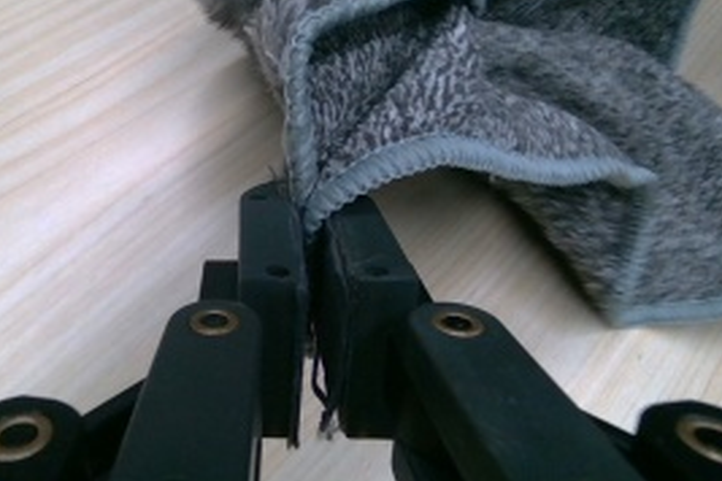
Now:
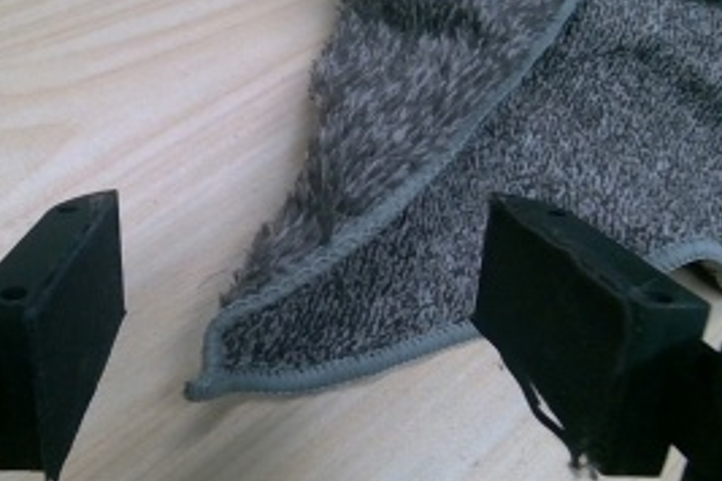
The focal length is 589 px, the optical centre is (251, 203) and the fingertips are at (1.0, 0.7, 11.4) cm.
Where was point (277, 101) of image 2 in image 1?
[140, 227]
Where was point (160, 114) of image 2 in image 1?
[7, 265]
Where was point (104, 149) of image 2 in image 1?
out of view
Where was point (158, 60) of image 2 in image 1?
[5, 199]
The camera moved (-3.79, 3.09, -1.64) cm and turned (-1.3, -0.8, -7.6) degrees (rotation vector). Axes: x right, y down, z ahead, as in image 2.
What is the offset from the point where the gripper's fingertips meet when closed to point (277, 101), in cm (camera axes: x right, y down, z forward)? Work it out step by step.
Same point in image 1: (140, 227)
Lens distortion: small
Without the rotation = (140, 227) rotated by (1.3, 0.8, 7.6) degrees = (147, 199)
Disparity in x = 147 - 277 = -130 px
Pixels from centre = 147 - 251 = -104 px
Depth = (focal length * move right - pixels from centre * move ahead) / disparity = (589 * (-3.79) - (-104) * (-1.64)) / (-130) = (-2232.31 - 170.56) / (-130) = -2402.87 / (-130) = 18.5 cm
Right of the camera = (x - centre x) * depth / focal length = (277 - 251) * 18.5 / 589 = 0.8 cm
Down from the camera = (y - centre y) * depth / focal length = (101 - 203) * 18.5 / 589 = -3.2 cm
From the fingertips = (right, down, depth) - fingertips = (0.8, -3.2, 18.5) - (1.0, 0.7, 11.4) = (-0.2, -3.9, 7.1) cm
If I closed now, would that point be between the fingertips? no
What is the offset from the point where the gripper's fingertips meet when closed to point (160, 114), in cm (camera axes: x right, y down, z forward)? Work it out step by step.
Same point in image 1: (7, 265)
Lens distortion: small
Without the rotation = (7, 265) rotated by (1.3, 0.8, 7.6) degrees = (12, 219)
Disparity in x = 12 - 160 = -148 px
Pixels from centre = 12 - 251 = -239 px
Depth = (focal length * move right - pixels from centre * move ahead) / disparity = (589 * (-3.79) - (-239) * (-1.64)) / (-148) = (-2232.31 - 391.96) / (-148) = -2624.27 / (-148) = 17.7 cm
Right of the camera = (x - centre x) * depth / focal length = (160 - 251) * 17.7 / 589 = -2.7 cm
Down from the camera = (y - centre y) * depth / focal length = (114 - 203) * 17.7 / 589 = -2.7 cm
From the fingertips = (right, down, depth) - fingertips = (-2.7, -2.7, 17.7) - (1.0, 0.7, 11.4) = (-3.7, -3.4, 6.3) cm
If I closed now, would that point be between the fingertips? no
